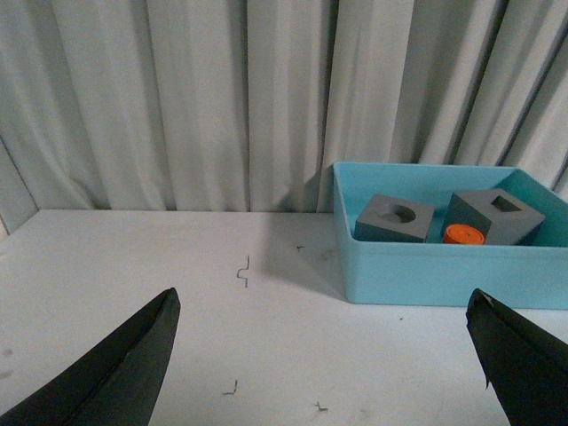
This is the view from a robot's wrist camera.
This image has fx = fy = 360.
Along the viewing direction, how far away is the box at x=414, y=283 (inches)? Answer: around 17.2 inches
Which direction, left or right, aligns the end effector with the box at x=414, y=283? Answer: right
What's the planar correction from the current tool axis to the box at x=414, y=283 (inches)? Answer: right: 6.1 inches and down: 8.7 inches
